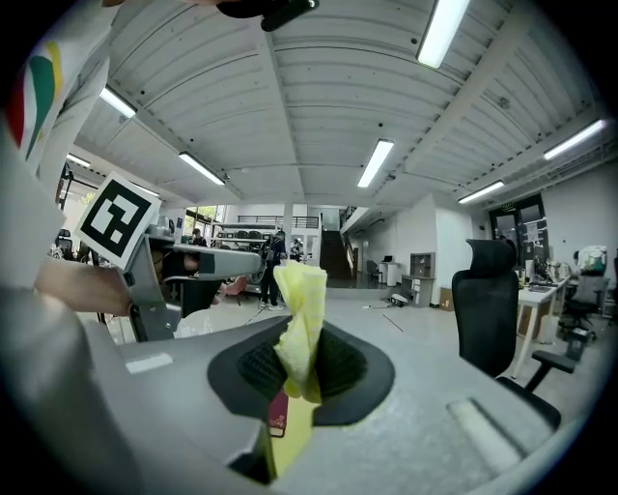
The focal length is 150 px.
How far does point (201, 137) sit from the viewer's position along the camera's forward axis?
1687mm

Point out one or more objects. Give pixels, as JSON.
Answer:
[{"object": "cloth", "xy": [301, 325]}, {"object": "chair", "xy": [487, 304]}, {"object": "book", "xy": [279, 413]}]

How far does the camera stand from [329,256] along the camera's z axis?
5993 mm

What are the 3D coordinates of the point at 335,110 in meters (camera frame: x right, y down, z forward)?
(0.344, -1.605, 1.370)

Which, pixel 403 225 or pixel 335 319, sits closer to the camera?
pixel 335 319

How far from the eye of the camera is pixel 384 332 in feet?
5.690

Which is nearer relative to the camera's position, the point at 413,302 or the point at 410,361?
the point at 410,361

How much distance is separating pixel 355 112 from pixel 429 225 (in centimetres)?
309.6

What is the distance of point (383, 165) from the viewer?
2.328 m

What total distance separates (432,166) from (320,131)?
2155 mm

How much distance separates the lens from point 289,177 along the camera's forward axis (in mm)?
3018

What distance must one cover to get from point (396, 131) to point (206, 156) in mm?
3198

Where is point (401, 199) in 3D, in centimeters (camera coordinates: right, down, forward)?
(257.2, -119.1, 345.8)

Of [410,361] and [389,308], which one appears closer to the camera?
[410,361]

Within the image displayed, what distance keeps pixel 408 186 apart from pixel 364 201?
1223 millimetres

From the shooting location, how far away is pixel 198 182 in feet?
9.834

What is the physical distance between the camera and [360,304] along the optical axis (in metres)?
3.112

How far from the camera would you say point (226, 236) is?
353.7 centimetres
